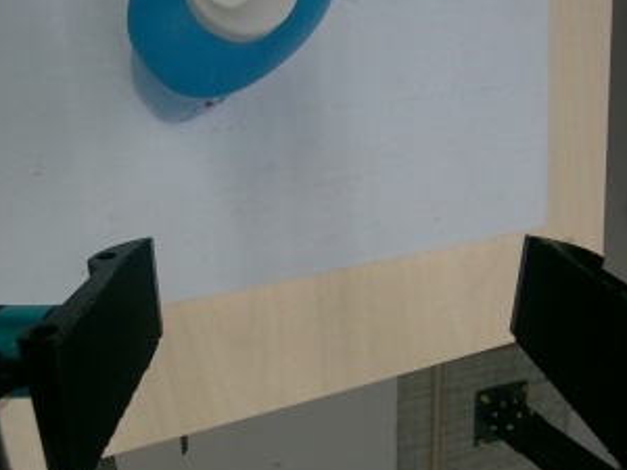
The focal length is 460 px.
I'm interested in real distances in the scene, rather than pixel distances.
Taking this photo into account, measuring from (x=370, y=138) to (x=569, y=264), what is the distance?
0.898 ft

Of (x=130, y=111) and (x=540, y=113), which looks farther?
(x=540, y=113)

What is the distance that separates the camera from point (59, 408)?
2.47 inches

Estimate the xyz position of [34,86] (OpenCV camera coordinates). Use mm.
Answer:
(-172, -91, 268)

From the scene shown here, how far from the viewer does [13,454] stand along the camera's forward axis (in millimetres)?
304

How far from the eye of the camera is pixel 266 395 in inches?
14.30

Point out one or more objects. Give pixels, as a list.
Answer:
- blue white-capped plastic bottle [226, 32]

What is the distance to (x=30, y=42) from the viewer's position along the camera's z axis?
26.3 centimetres

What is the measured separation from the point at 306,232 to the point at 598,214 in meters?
0.294

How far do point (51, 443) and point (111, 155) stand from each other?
0.259 meters

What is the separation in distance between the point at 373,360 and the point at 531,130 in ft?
0.786

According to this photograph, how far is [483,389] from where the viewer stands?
39.49 inches

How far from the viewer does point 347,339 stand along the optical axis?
37.8 cm

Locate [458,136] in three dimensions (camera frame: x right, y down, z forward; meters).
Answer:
(0.117, -0.080, 0.376)

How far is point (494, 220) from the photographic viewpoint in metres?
0.405

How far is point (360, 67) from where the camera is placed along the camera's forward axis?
1.103ft

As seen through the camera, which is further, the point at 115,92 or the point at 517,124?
the point at 517,124

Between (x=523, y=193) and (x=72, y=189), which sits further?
(x=523, y=193)
